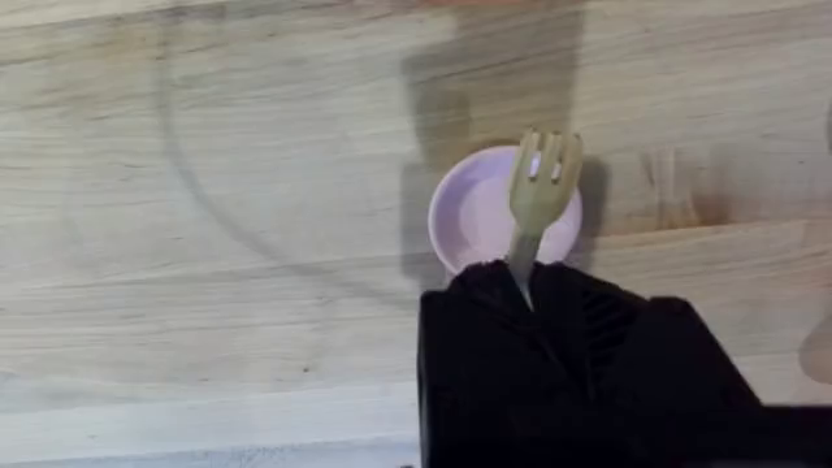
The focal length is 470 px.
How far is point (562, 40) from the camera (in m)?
0.22
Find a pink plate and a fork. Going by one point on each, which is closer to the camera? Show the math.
Pink plate: pixel (481, 215), depth ≈ 25.3 cm
Fork: pixel (545, 183), depth ≈ 19.5 cm
Depths: 19.5 < 25.3
Closer to the camera: fork
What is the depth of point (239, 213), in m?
0.26
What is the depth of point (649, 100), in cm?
23.3
